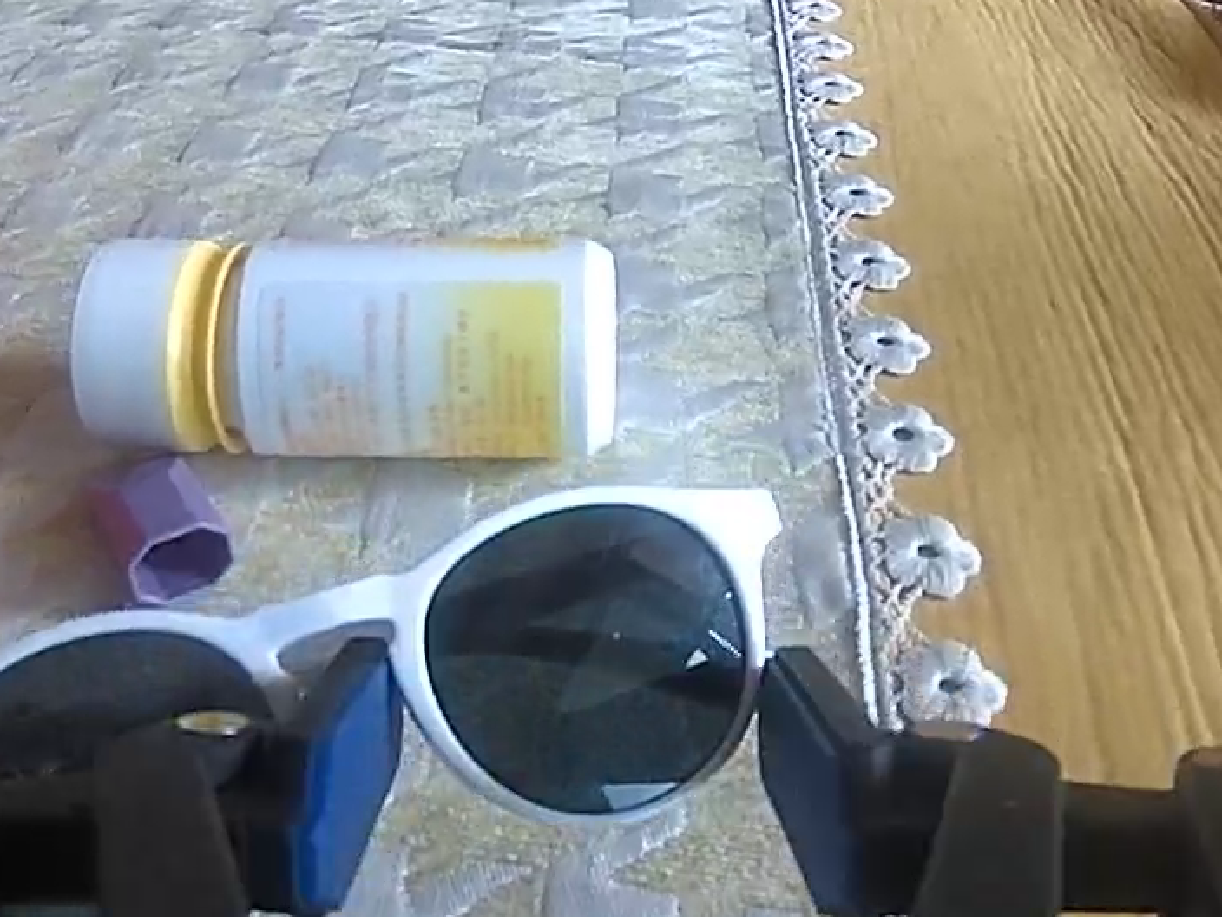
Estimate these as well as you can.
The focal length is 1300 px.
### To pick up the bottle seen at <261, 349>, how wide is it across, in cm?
4.2

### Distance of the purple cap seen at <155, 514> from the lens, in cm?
23.4

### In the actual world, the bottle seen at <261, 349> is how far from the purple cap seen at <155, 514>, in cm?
3.8

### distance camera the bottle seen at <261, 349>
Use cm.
24.5

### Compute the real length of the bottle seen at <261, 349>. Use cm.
10.9

